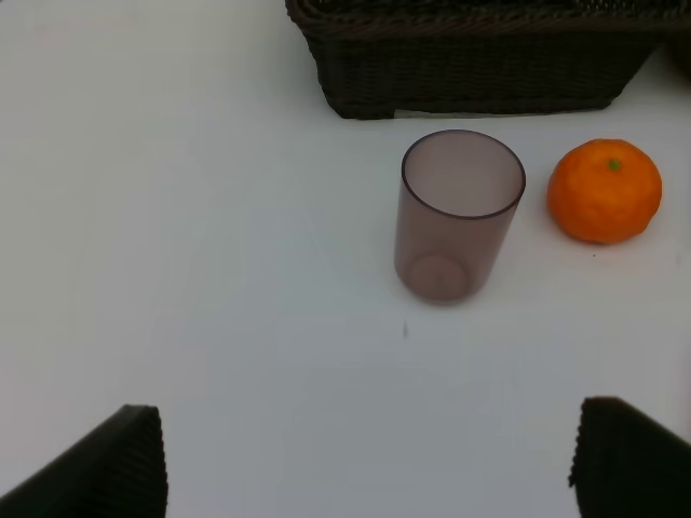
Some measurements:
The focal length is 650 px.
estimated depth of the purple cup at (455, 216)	353 mm
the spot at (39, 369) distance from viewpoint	406 mm
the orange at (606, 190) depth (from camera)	431 mm
